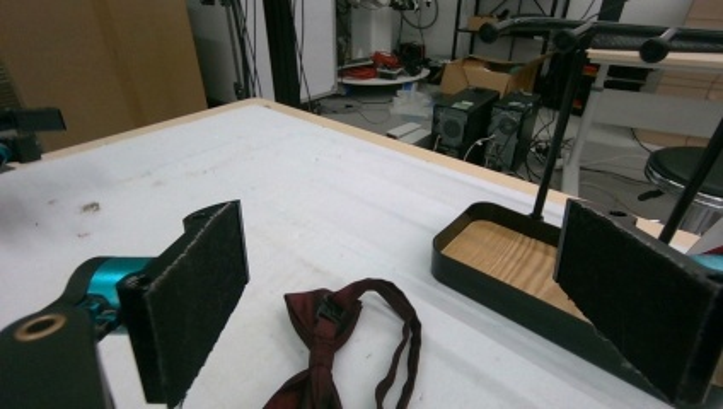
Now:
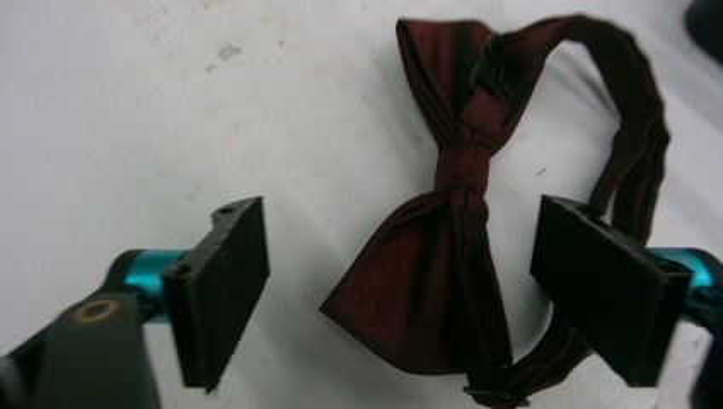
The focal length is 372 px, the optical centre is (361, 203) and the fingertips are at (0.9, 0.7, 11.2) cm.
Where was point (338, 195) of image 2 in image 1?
[257, 388]
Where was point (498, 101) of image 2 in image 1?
[332, 322]
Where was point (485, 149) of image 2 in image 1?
[328, 346]
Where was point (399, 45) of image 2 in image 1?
[287, 306]
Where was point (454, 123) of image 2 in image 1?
[312, 336]
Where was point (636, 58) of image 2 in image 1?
[394, 292]
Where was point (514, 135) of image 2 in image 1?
[350, 339]
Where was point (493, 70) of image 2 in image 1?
[328, 309]
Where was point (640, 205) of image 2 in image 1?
[414, 359]
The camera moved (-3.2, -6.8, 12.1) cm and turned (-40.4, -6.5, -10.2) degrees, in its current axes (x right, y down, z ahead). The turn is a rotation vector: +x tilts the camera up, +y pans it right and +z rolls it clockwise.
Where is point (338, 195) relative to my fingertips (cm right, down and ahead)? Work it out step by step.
In image 1: (257, 388)
Lens distortion: small
With the camera's turn undone = (257, 388) rotated by (40.4, 6.5, 10.2) degrees = (302, 95)
Disparity in y = 95 - 195 = -100 px
Pixels from centre = 95 - 203 = -108 px
Depth = (focal length * move down - pixels from centre * move ahead) / disparity = (372 * (-6.8) - (-108) * 12.1) / (-100) = (-2529.6 - (-1306.8)) / (-100) = -1222.8 / (-100) = 12.2 cm
Right of the camera = (x - centre x) * depth / focal length = (338 - 361) * 12.2 / 372 = -0.8 cm
Down from the camera = (y - centre y) * depth / focal length = (195 - 203) * 12.2 / 372 = -0.3 cm
From the fingertips = (right, down, depth) - fingertips = (-0.8, -0.3, 12.2) - (0.9, 0.7, 11.2) = (-1.7, -1.0, 1.0) cm
Between the fingers? maybe
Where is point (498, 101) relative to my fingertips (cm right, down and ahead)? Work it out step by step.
In image 1: (332, 322)
Lens distortion: small
With the camera's turn undone = (332, 322) rotated by (40.4, 6.5, 10.2) degrees = (379, 45)
Disparity in x = 379 - 498 = -119 px
Pixels from centre = 379 - 361 = 18 px
Depth = (focal length * move right - pixels from centre * move ahead) / disparity = (372 * (-3.2) - 18 * 12.1) / (-119) = (-1190.4 - 217.8) / (-119) = -1408.2 / (-119) = 11.8 cm
Right of the camera = (x - centre x) * depth / focal length = (498 - 361) * 11.8 / 372 = 4.3 cm
Down from the camera = (y - centre y) * depth / focal length = (101 - 203) * 11.8 / 372 = -3.2 cm
From the fingertips = (right, down, depth) - fingertips = (4.3, -3.2, 11.8) - (0.9, 0.7, 11.2) = (3.4, -3.9, 0.6) cm
Between the fingers? no
